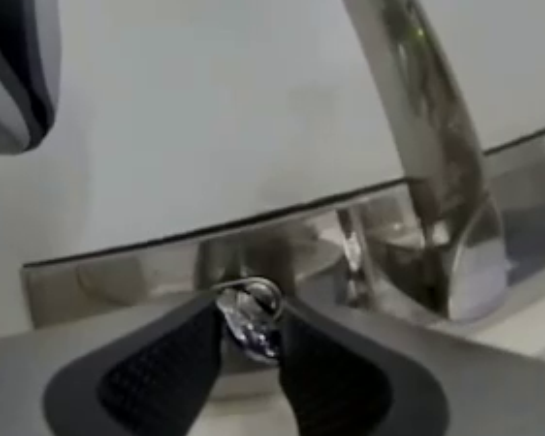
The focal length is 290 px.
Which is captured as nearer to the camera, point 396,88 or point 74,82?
point 396,88

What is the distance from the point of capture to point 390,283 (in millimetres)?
125

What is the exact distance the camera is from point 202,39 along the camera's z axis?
5.51 inches

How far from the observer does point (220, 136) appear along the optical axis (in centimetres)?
14.1

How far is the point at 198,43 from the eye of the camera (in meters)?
0.140

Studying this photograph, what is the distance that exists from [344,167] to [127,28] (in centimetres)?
15.5

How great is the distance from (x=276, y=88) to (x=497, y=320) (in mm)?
170

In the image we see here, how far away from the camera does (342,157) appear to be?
0.455 ft

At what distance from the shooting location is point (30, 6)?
0.070 metres

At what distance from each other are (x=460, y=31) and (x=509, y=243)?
4.83 inches

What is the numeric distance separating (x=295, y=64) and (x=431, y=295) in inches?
4.84

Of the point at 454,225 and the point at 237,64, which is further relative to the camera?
the point at 237,64

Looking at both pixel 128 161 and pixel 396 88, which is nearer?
pixel 396 88

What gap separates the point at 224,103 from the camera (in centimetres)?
14.1

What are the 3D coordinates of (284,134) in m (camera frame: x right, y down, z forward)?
(0.006, -0.041, 0.140)

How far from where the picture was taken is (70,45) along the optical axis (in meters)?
0.143

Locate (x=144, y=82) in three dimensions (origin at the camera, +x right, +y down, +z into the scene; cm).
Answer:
(-7.3, -7.4, 14.2)

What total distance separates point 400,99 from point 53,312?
19.6 cm

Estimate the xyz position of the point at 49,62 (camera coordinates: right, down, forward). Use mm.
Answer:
(-89, -57, 85)

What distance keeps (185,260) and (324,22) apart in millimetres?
147

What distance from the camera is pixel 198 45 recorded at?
14.0 cm
